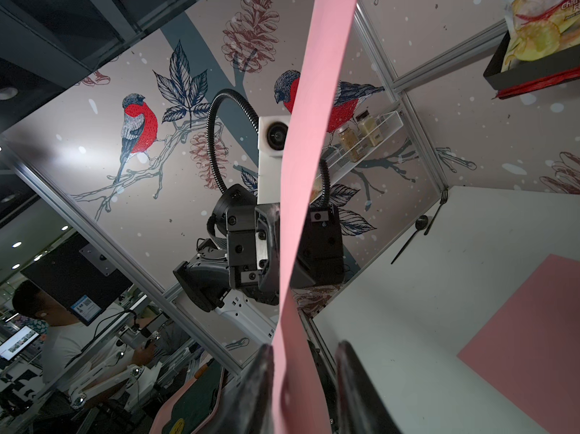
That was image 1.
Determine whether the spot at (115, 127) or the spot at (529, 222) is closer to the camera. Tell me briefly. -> Closer: the spot at (529, 222)
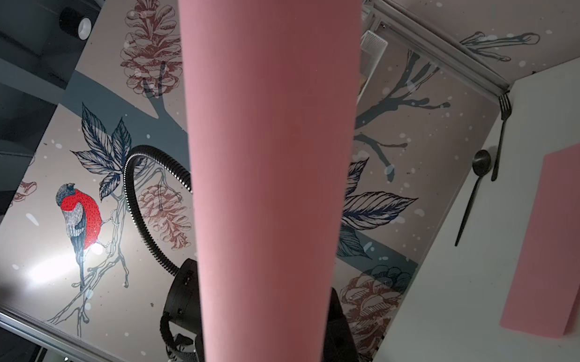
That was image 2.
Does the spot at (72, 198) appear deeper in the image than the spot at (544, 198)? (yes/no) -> Yes.
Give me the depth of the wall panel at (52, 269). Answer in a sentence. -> The depth is 70.3 cm.
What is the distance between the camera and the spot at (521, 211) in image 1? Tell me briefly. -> Somewhere near 62.5 cm.
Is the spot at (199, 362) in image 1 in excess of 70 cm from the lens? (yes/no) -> Yes.
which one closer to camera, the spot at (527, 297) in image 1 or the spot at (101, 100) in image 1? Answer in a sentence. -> That's the spot at (527, 297) in image 1.
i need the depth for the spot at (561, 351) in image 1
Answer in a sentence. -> I'd estimate 37.9 cm.
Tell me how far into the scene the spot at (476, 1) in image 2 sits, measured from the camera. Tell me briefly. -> About 71.7 cm.
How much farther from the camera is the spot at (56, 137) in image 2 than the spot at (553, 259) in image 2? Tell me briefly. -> by 21.2 cm
